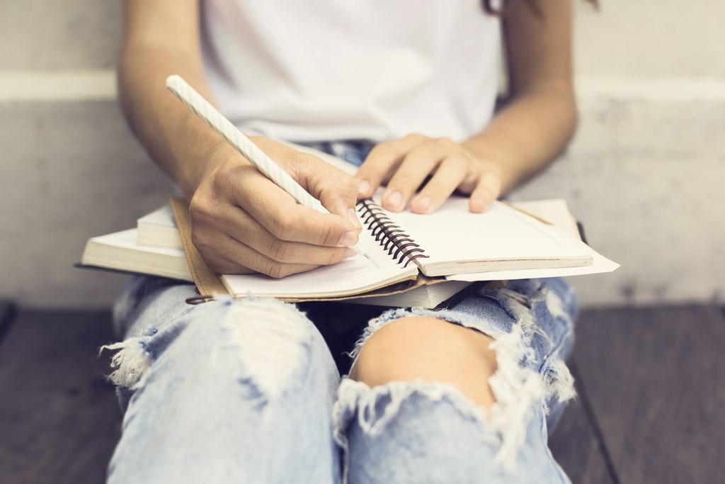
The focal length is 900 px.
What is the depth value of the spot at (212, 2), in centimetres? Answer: about 78 centimetres
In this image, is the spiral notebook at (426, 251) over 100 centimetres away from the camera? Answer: no
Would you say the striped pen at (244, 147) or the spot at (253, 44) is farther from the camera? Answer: the spot at (253, 44)
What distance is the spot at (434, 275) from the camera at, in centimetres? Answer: about 57 centimetres
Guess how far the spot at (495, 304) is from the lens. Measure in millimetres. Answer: about 618 millimetres
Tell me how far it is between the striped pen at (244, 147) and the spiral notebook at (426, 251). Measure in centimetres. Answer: about 14 centimetres
